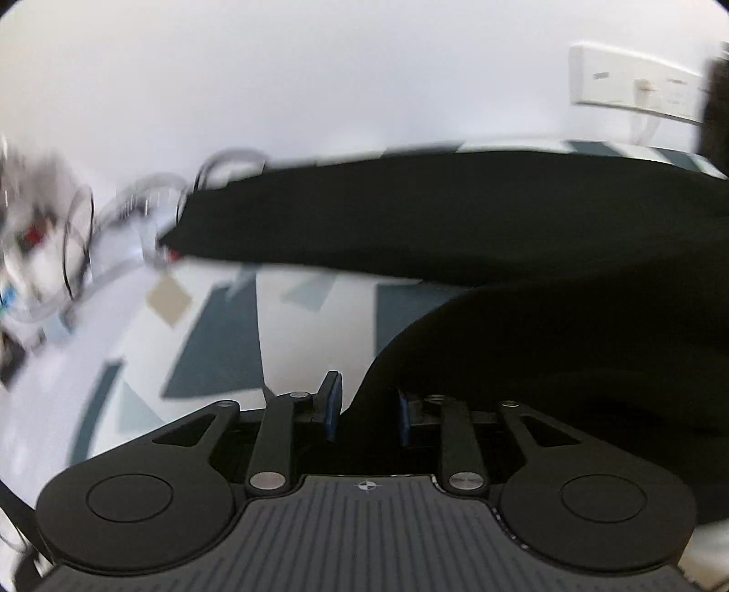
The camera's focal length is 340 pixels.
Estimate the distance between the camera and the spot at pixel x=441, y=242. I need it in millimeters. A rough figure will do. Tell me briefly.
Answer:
It's roughly 264 millimeters from the lens.
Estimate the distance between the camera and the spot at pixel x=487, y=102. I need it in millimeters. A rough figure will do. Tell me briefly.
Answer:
It's roughly 375 millimeters from the lens.
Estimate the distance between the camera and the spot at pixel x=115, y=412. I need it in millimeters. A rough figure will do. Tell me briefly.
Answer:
It's roughly 221 millimeters from the lens.
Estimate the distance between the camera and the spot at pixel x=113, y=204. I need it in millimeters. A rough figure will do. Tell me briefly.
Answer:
It's roughly 485 millimeters from the lens.
